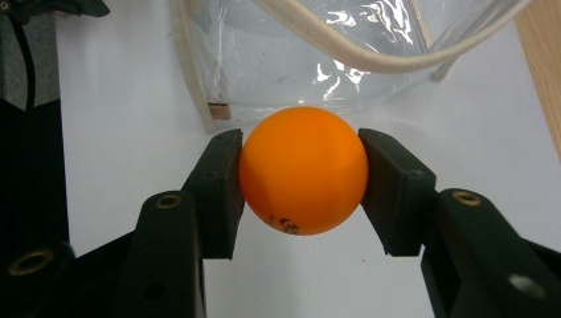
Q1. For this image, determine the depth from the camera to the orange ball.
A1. 87 mm

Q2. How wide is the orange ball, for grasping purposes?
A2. 42 mm

